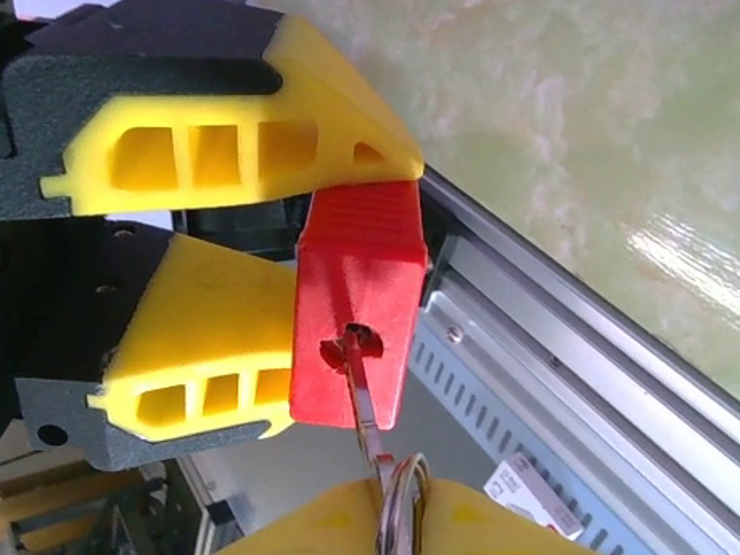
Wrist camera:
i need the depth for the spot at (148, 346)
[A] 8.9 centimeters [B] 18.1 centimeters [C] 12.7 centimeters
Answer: [C] 12.7 centimeters
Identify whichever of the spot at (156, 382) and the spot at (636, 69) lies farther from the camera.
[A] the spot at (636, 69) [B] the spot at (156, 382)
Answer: [A] the spot at (636, 69)
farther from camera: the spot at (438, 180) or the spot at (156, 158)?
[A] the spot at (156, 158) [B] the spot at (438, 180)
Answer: [B] the spot at (438, 180)
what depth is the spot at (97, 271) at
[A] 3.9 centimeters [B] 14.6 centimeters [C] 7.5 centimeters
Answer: [B] 14.6 centimeters
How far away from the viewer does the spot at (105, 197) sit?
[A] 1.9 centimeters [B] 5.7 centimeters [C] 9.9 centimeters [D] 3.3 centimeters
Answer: [C] 9.9 centimeters
